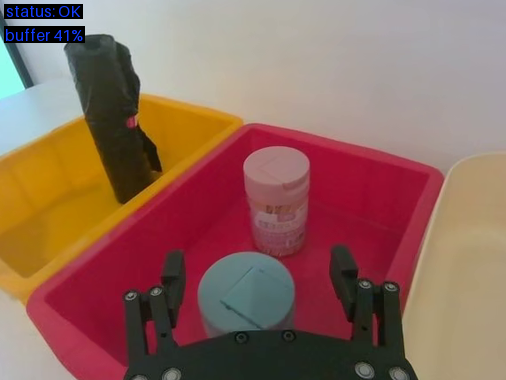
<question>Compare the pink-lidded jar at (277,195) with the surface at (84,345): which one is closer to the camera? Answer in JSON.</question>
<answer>{"value": "surface at (84,345)"}</answer>
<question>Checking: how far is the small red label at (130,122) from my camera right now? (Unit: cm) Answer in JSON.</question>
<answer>{"value_cm": 30.8}</answer>
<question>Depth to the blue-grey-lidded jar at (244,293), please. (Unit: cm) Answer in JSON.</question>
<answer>{"value_cm": 17.4}</answer>
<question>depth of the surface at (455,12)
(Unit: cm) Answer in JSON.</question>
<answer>{"value_cm": 26.3}</answer>
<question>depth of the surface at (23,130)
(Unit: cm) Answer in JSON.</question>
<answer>{"value_cm": 50.3}</answer>
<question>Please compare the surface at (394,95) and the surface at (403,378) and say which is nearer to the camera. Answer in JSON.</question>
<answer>{"value": "surface at (403,378)"}</answer>
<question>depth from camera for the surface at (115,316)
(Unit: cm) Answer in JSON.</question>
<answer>{"value_cm": 24.9}</answer>
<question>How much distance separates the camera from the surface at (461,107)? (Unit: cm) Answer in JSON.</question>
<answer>{"value_cm": 30.2}</answer>
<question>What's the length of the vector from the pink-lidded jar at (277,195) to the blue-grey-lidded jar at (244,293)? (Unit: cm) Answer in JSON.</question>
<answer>{"value_cm": 9.1}</answer>
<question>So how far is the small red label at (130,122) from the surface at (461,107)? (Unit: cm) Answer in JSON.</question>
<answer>{"value_cm": 29.1}</answer>
